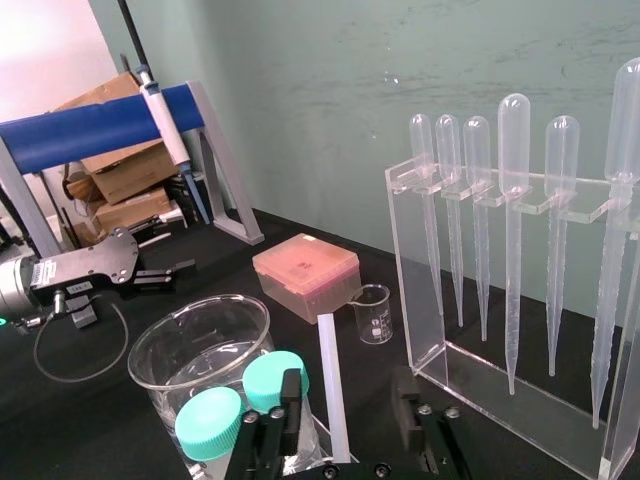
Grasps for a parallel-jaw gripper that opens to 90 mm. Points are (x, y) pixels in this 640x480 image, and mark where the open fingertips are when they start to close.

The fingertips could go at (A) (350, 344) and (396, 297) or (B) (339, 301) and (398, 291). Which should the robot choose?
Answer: A

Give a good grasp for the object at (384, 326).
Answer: [[344, 324], [402, 315]]

